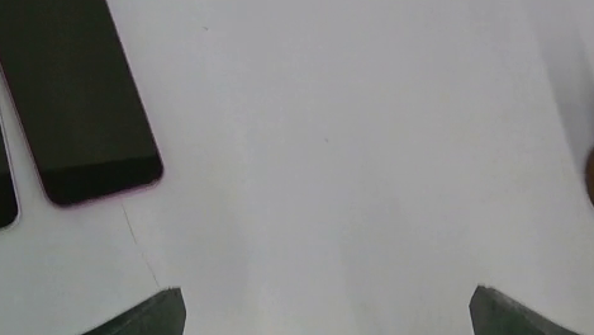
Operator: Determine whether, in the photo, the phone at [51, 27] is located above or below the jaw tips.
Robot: Above
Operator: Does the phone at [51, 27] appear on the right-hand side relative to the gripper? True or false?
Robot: False
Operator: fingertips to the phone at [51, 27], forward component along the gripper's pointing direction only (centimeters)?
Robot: 20.9 centimeters
